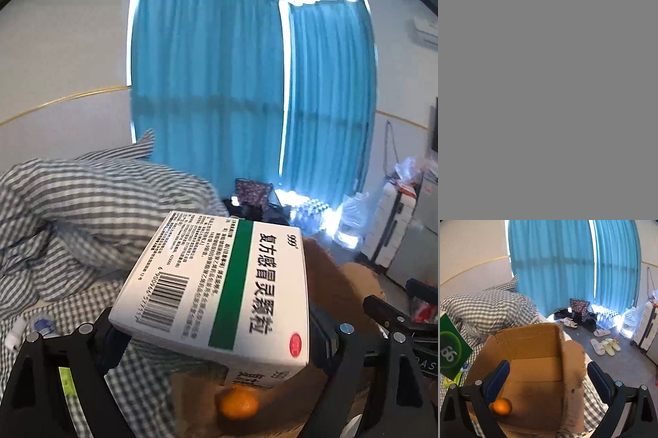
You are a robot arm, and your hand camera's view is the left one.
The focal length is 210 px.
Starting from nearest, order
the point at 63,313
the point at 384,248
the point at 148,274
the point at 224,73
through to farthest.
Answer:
the point at 148,274, the point at 63,313, the point at 384,248, the point at 224,73

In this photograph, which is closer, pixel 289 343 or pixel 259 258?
pixel 289 343

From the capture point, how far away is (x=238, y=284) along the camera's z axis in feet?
0.268

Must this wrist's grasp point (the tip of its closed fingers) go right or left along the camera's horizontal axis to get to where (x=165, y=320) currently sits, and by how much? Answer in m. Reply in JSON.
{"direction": "left", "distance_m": 0.018}

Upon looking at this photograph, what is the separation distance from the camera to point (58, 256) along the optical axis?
387 mm

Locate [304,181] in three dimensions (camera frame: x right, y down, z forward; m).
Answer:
(0.945, -0.417, 2.150)

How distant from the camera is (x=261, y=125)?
1858 mm

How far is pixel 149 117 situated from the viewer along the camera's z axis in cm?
123.7

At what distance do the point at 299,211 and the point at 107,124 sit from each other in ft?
5.158

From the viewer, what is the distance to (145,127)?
1249 millimetres

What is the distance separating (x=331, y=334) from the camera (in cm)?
6.5

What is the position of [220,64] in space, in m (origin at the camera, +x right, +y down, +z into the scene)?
(0.019, -1.248, 1.337)

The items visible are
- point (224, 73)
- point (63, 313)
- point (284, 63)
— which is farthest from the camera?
point (284, 63)

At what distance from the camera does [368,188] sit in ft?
4.751

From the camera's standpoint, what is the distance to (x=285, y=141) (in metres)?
2.095

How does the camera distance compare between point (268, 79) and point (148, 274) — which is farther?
point (268, 79)

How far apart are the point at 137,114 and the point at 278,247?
141.2cm

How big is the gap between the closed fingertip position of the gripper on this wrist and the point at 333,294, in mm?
254

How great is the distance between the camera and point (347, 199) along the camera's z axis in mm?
1472

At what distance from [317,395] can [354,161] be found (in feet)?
6.354

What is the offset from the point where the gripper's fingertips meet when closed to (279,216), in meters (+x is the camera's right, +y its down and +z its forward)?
(0.550, -0.068, 1.729)

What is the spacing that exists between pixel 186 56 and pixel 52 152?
1107 millimetres

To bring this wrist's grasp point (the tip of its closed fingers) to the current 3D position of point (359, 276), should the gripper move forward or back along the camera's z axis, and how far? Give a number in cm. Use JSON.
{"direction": "forward", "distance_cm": 11.8}

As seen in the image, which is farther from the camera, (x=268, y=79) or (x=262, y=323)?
(x=268, y=79)

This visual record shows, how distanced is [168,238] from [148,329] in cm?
4.8

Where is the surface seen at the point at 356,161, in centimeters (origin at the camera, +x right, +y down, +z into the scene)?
(127.1, -54.5, 156.4)

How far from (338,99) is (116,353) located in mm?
2185
